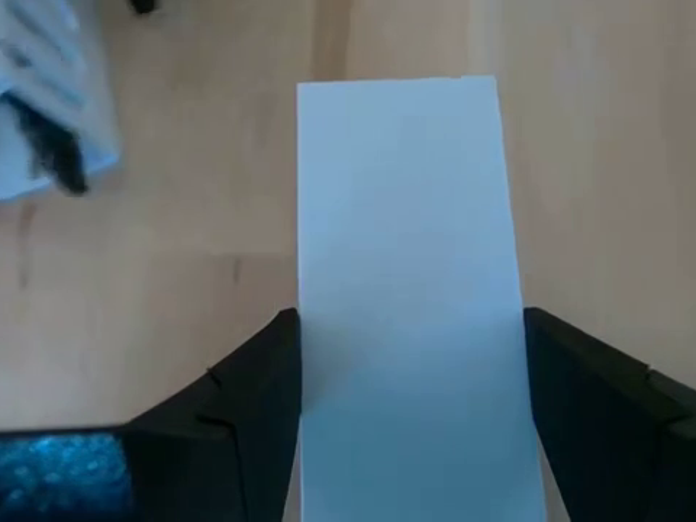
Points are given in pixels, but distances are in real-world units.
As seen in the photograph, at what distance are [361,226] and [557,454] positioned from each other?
5.8 centimetres

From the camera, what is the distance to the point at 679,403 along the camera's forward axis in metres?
0.064

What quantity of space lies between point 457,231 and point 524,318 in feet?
0.077

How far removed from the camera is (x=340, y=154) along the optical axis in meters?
0.107

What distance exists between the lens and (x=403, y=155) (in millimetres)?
106

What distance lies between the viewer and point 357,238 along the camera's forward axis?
0.101 metres

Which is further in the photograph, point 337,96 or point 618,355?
point 337,96

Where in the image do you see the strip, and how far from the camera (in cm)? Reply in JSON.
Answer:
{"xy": [403, 187], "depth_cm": 10.4}

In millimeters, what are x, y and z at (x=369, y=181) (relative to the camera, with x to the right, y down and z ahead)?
(5, -18, 105)

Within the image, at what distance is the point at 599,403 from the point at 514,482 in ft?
0.099

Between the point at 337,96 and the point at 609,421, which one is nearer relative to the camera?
the point at 609,421

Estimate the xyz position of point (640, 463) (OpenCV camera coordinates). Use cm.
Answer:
(4.1, 2.8, 6.3)

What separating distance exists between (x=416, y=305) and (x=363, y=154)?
0.119 ft

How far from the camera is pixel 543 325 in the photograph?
9.1 cm

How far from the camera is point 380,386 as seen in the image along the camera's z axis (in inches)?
3.74

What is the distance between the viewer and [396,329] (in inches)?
3.81

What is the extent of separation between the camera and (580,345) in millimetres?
83

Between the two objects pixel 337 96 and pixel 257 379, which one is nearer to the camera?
pixel 257 379
